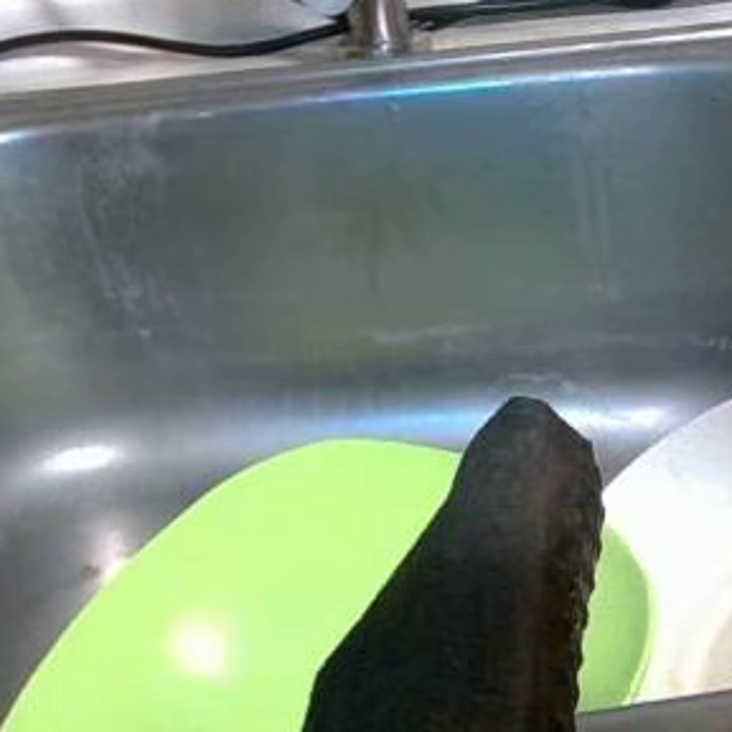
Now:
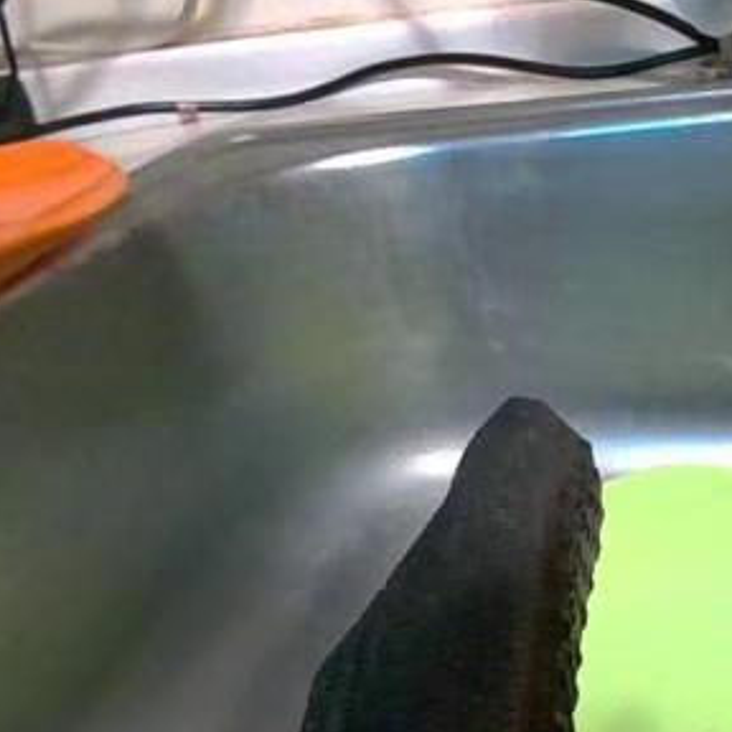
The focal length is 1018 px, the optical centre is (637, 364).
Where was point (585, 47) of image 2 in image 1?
[224, 24]
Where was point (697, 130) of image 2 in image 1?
[323, 109]
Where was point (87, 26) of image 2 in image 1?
out of view
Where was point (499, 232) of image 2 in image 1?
[130, 216]
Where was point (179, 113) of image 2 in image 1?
out of view
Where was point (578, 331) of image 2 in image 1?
[226, 314]
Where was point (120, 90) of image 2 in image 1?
out of view
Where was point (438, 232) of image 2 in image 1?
[62, 218]
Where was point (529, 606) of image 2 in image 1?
on the gripper
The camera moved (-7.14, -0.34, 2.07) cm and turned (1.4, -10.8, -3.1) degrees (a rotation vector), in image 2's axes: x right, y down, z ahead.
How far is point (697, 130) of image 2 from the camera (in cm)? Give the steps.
In image 1: (323, 109)
Lens distortion: small
With the camera's turn undone = (323, 109) rotated by (-1.4, 10.8, 3.1) degrees = (538, 133)
Parallax in x = 538 - 697 = -159 px
Pixels from centre = 538 - 637 = -99 px
Depth = (focal length * move right - pixels from centre * move ahead) / parallax = (1018 * (-7.14) - (-99) * 2.07) / (-159) = (-7268.52 - (-204.93)) / (-159) = -7063.59 / (-159) = 44.4 cm
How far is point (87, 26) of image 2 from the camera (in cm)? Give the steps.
In image 1: out of view, so can't triangulate
Depth by eye ≈ 56.3 cm
